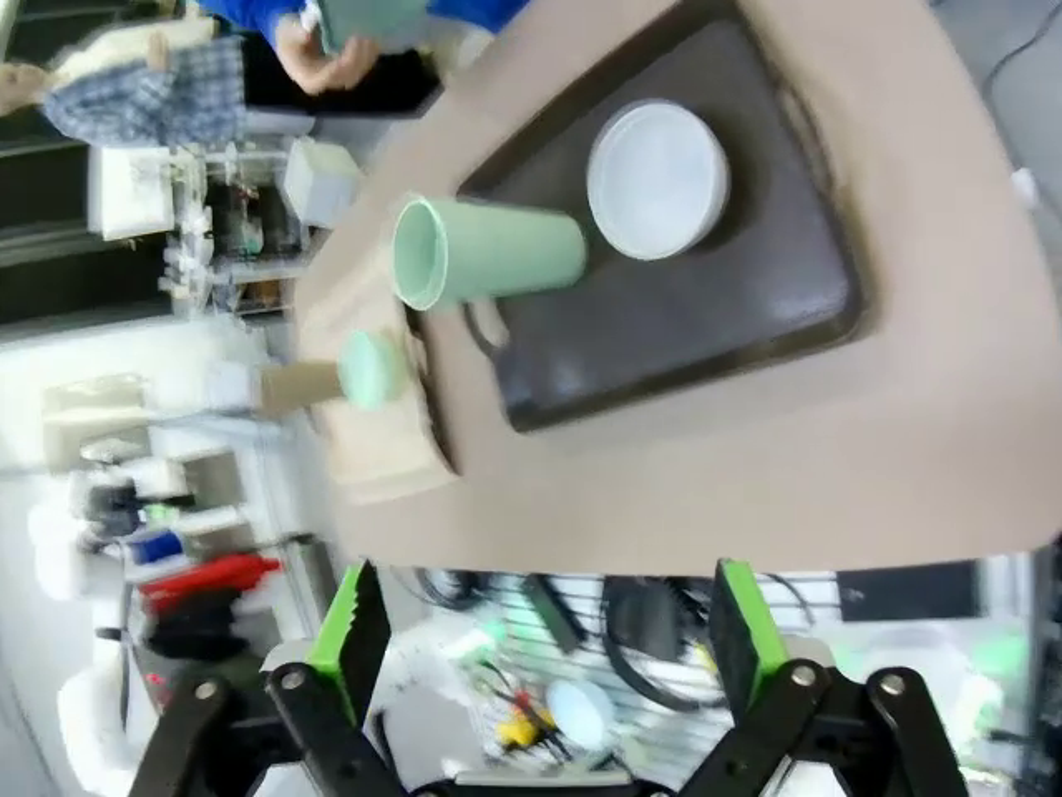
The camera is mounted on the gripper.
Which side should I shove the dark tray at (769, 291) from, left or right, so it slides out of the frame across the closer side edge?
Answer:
left
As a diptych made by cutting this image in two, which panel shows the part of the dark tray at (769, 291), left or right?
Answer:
right
